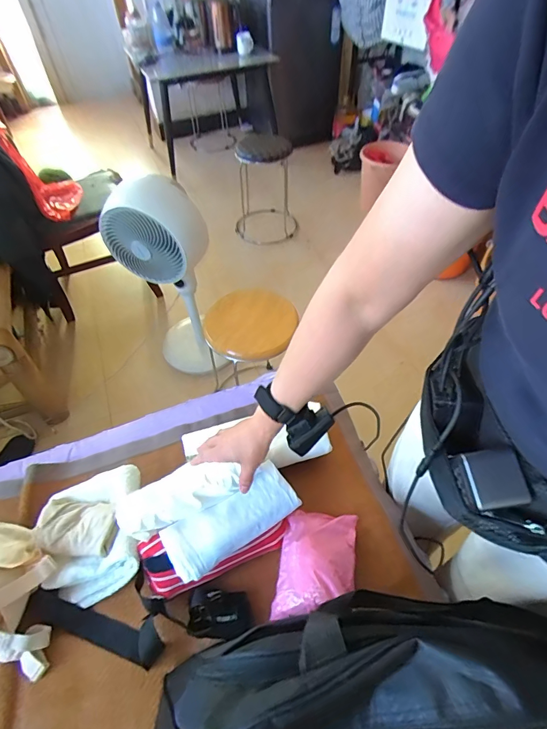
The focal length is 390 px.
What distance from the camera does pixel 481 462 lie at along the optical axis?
359mm

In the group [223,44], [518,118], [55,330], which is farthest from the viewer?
[223,44]

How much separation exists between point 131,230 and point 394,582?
101.4 centimetres

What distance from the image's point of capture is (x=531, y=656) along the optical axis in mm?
373

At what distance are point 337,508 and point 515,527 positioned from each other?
376 millimetres

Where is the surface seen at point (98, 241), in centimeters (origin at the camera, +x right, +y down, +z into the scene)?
(-71.5, -50.1, 158.2)

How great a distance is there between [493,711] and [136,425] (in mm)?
764

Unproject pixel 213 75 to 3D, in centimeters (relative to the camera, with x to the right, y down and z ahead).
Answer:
(-36.3, -174.5, 233.8)

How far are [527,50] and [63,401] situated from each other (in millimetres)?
1540

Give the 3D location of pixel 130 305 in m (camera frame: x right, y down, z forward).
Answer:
(-0.717, -0.293, 1.942)

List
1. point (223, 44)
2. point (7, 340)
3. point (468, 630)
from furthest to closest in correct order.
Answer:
point (223, 44)
point (7, 340)
point (468, 630)

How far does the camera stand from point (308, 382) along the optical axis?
0.46 meters

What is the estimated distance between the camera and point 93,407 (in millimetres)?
1492

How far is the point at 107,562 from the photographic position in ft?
2.00

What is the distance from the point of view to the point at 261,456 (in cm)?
54.6

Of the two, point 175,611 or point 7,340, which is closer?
point 175,611

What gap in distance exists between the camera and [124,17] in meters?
2.14

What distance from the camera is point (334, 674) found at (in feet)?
1.10

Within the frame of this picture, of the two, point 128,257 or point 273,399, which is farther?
point 128,257

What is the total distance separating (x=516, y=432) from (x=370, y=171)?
6.788 feet

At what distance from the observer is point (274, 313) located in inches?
46.85

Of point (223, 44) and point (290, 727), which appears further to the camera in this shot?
point (223, 44)

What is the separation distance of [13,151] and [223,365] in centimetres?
107.5
